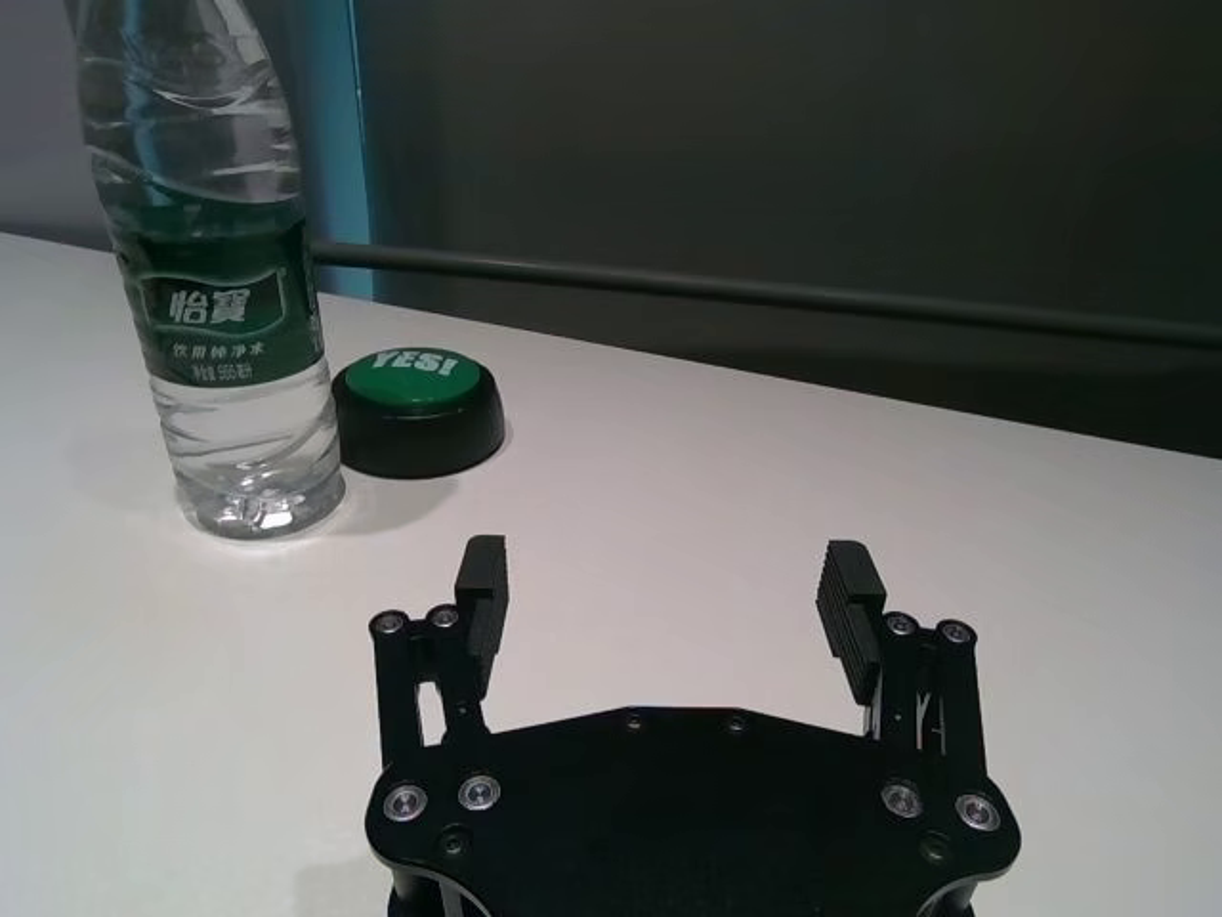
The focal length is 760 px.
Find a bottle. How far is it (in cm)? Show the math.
Pixel: (220, 287)
Endpoints: (122, 280), (303, 242)
Size in pixels = √((303 − 122)² + (280 − 242)²) = 185 px
Physical size ≈ 5.9 cm
Depth = focal length × physical size ÷ size in pixels = 760 × 5.9 ÷ 185 = 24.2 cm
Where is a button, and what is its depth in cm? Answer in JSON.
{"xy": [417, 409], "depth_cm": 33.2}
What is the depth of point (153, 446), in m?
0.347
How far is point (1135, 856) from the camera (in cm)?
20.6
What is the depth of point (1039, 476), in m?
0.380
